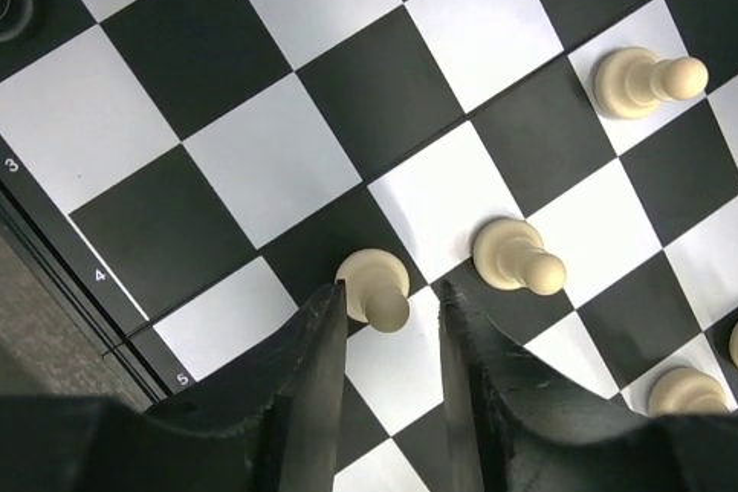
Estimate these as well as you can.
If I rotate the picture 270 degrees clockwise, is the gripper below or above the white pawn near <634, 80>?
Below.
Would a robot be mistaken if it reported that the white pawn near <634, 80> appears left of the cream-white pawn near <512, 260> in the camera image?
Yes.
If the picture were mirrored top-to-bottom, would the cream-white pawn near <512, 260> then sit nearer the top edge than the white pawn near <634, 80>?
Yes.
